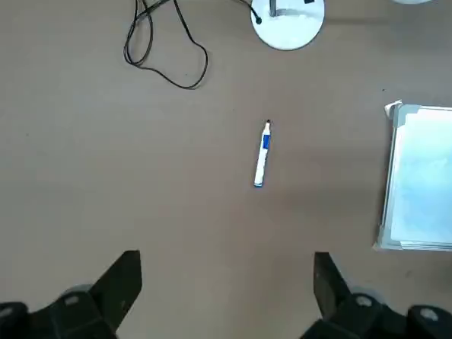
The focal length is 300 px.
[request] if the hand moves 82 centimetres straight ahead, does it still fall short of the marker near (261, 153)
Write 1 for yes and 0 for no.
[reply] 0
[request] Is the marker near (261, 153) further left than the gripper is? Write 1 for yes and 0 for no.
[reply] 0
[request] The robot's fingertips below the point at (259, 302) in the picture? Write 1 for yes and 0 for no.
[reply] 0
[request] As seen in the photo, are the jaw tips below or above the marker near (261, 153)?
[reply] below
